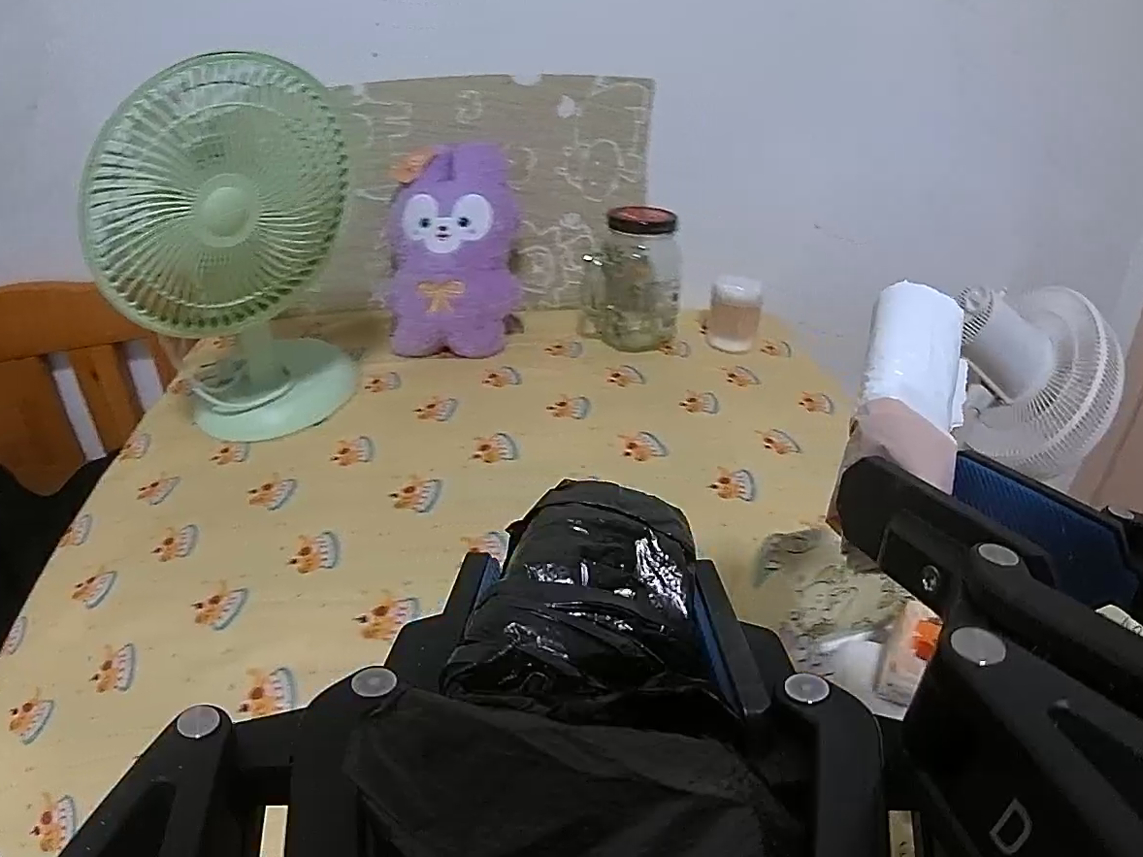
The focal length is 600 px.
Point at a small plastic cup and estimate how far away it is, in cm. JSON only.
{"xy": [735, 314], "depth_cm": 61.7}
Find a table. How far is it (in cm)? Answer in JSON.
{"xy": [433, 497], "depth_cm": 42.1}
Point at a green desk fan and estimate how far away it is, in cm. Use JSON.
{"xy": [214, 225], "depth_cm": 33.5}
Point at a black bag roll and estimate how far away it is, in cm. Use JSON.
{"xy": [598, 584], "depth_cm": 9.6}
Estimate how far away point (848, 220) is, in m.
0.69
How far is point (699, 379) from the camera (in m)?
0.58
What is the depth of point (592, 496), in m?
0.12
